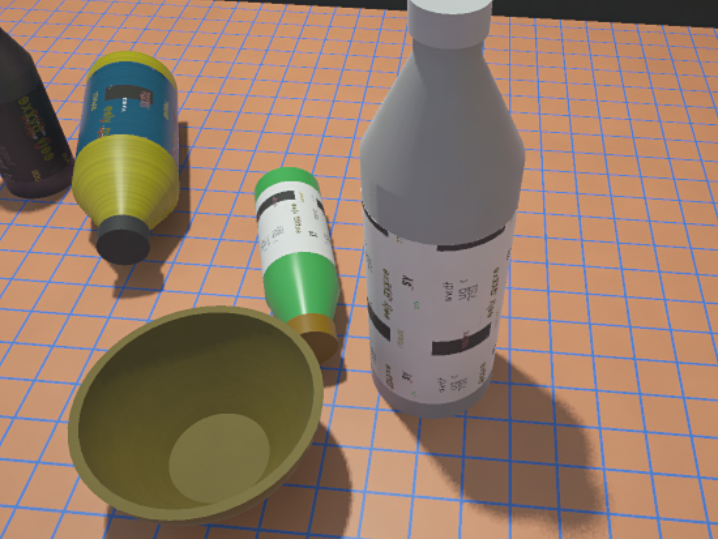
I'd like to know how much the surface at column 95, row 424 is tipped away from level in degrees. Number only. 70
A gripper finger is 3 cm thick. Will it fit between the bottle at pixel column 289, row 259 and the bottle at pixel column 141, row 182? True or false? True
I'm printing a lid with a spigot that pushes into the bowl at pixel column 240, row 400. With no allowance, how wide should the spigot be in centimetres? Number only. 11
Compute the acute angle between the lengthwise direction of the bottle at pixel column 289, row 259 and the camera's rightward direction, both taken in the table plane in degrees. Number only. 81
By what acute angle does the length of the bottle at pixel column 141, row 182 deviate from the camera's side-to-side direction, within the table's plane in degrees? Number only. 80
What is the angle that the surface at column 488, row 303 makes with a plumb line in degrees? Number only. 0
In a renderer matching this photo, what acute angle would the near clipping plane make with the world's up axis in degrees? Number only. 47
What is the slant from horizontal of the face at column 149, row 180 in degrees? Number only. 55
